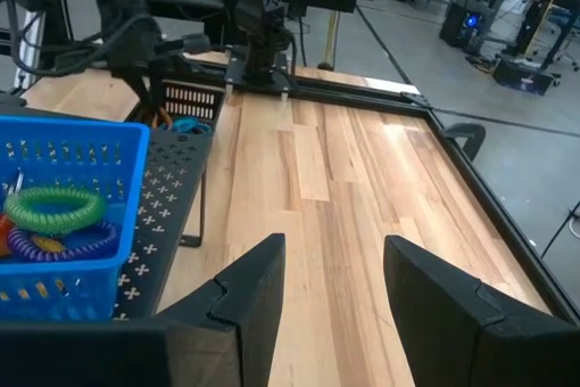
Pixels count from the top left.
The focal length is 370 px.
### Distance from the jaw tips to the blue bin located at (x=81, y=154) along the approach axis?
I'd say 12.2 cm.

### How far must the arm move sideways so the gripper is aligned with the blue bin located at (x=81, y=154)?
15.0 cm left.

